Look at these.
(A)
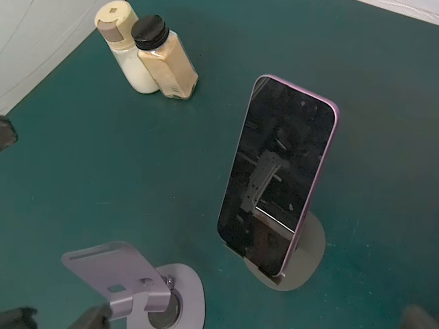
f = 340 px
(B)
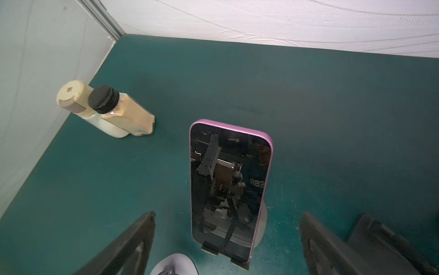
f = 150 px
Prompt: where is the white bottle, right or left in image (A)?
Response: left

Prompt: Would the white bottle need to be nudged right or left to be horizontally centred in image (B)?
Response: right

